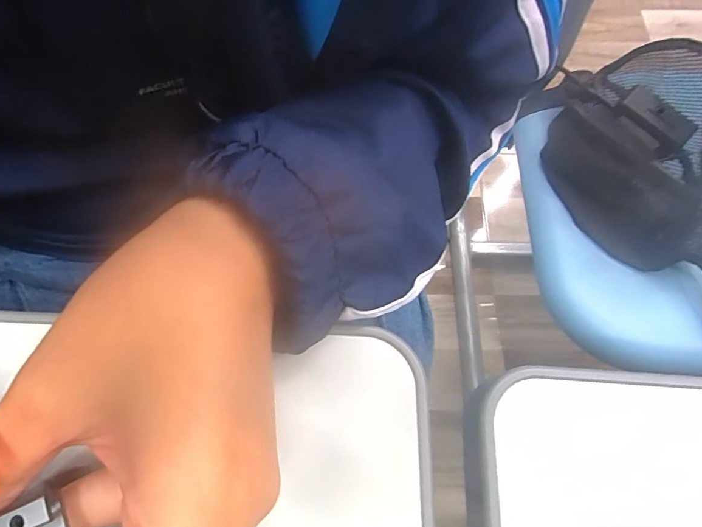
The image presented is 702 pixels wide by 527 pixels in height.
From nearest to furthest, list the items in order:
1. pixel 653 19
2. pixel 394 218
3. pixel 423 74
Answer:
1. pixel 394 218
2. pixel 423 74
3. pixel 653 19

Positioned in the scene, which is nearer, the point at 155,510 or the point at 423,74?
the point at 155,510

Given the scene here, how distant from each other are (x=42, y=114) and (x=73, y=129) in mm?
16

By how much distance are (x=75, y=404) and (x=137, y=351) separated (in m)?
0.020

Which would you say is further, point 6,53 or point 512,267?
point 512,267

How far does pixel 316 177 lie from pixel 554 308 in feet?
1.358

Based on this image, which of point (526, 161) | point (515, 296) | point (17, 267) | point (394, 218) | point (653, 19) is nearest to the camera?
point (394, 218)

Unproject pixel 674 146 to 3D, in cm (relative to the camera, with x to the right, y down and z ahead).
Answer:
(32.2, -11.7, 49.1)

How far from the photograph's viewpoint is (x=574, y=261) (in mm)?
489

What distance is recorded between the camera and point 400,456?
0.534 ft

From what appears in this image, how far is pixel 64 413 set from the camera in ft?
0.352

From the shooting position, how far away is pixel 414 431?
165 mm

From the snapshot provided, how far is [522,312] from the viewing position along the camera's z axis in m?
0.820

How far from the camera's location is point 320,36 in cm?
20.6

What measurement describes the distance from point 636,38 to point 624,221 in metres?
0.854

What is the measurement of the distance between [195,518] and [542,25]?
0.811ft

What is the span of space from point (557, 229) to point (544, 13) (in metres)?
0.319

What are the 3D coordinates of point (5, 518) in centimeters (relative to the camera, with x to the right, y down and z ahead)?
(-8.8, 6.5, 11.2)

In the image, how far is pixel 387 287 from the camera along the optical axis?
0.184 metres

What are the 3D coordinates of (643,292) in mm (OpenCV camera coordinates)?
(281, 28, 471)

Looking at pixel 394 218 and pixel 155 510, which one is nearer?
pixel 155 510

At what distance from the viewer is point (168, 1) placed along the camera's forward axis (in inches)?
6.57

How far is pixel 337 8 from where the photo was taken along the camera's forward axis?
0.632ft
